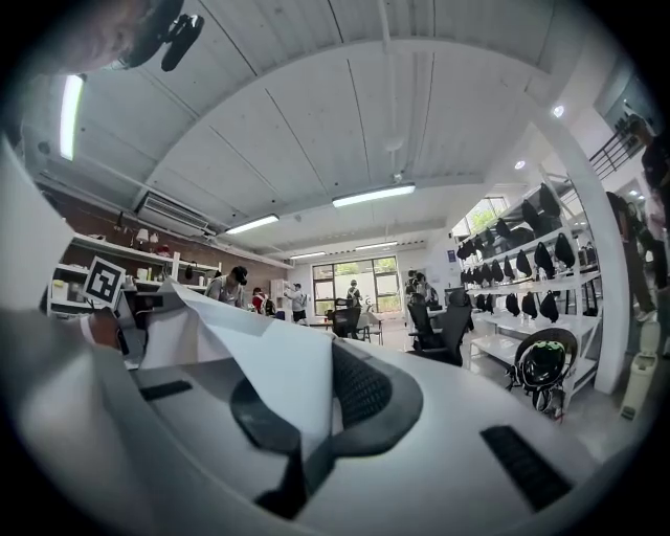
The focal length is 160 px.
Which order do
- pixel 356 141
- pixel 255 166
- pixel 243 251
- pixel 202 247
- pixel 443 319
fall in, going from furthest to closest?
pixel 243 251, pixel 202 247, pixel 443 319, pixel 255 166, pixel 356 141

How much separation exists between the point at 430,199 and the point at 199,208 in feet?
14.69

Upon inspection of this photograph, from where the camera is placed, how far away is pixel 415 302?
1.88m

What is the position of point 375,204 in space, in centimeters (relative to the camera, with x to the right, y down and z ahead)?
(79.6, -110.7, 291.8)

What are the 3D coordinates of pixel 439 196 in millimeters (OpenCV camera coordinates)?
(2026, -1261, 2594)

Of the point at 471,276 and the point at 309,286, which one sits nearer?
the point at 471,276

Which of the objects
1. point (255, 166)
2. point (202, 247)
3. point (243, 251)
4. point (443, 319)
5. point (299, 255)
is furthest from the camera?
point (299, 255)

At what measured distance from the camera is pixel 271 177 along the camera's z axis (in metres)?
2.02

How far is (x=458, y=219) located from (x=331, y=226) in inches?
124.03

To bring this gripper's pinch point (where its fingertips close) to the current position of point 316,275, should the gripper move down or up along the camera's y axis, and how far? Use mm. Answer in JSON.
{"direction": "down", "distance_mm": 410}

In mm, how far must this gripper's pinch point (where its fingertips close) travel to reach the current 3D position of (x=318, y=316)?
5009

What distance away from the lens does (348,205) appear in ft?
9.57

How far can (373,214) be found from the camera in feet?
10.79

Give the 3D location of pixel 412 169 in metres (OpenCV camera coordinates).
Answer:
(1.152, -1.355, 1.978)

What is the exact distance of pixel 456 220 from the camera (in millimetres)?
3246

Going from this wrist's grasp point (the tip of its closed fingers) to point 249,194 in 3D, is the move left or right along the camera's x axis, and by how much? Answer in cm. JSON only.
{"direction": "left", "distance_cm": 138.0}

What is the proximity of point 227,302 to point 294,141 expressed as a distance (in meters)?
2.03

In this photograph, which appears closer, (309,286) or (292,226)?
(292,226)

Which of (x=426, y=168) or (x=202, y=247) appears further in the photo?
(x=202, y=247)

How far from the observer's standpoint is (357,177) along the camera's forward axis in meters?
2.18

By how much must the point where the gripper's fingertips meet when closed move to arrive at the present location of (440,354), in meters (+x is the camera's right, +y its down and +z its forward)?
(0.950, 0.777, 1.024)

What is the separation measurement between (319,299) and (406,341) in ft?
9.12

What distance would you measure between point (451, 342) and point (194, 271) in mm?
4308

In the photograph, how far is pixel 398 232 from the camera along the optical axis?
393.8cm

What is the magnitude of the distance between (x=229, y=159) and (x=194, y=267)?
7.084 ft

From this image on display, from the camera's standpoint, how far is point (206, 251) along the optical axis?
10.869 ft

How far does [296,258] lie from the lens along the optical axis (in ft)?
15.92
